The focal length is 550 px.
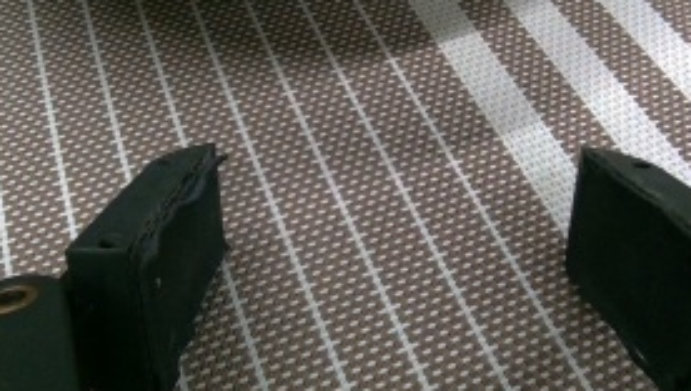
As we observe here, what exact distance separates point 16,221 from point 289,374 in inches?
2.48

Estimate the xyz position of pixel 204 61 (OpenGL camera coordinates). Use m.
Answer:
(-0.033, 0.032, -0.127)

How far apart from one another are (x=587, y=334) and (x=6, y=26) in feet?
0.485

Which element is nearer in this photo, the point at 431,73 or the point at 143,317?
the point at 143,317

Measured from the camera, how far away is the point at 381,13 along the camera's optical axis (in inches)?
5.24

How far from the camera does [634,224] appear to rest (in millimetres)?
75

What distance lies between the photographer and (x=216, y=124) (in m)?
0.119

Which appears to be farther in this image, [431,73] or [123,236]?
[431,73]

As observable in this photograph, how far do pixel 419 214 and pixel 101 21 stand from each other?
0.302 feet

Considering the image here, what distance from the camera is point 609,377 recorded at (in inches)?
3.76

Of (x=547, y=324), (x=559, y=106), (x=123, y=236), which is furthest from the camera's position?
(x=559, y=106)

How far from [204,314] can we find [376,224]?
0.037m

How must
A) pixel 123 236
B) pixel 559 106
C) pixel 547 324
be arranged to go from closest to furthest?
pixel 123 236 → pixel 547 324 → pixel 559 106

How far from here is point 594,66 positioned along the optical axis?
125 millimetres

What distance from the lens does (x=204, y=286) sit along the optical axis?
3.49 inches

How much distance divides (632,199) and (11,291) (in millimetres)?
80

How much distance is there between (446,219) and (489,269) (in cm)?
1.3

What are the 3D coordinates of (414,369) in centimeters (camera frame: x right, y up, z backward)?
(1.2, -3.0, -9.7)

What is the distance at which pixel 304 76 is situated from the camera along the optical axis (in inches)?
4.91

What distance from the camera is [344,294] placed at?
0.102 meters

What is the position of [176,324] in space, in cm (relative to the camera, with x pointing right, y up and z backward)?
(-2.3, -1.7, -7.5)

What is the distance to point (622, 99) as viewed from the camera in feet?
0.398

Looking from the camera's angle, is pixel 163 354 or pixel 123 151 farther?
pixel 123 151
